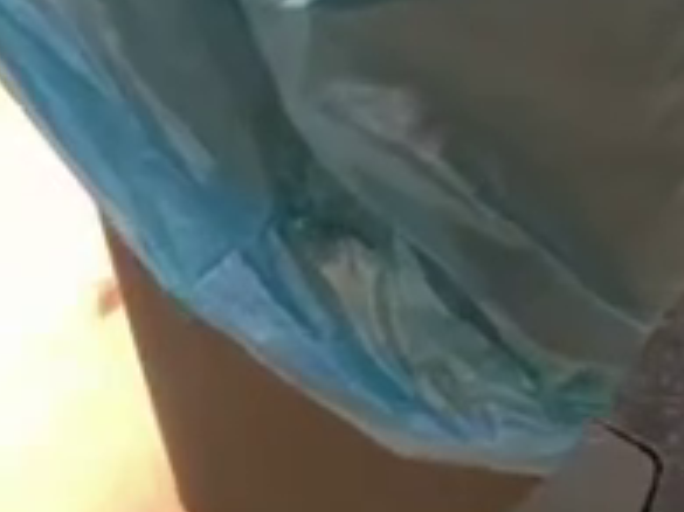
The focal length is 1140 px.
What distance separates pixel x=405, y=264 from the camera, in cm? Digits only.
20

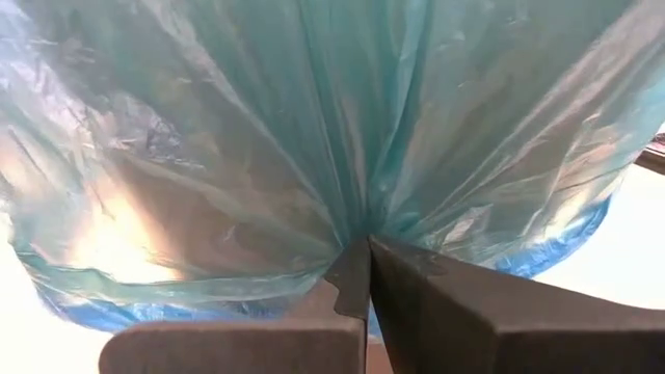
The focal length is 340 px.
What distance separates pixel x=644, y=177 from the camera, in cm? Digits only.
40

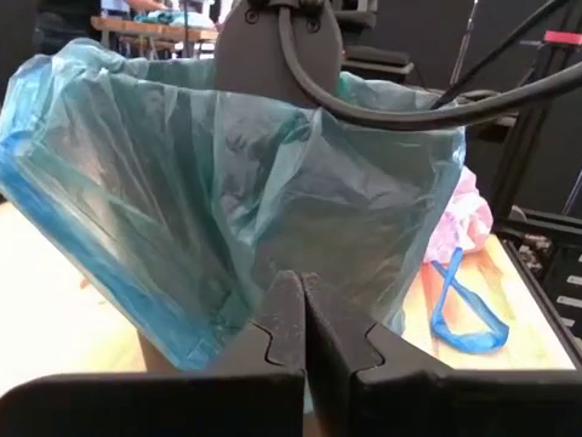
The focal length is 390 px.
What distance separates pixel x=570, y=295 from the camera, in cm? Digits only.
73

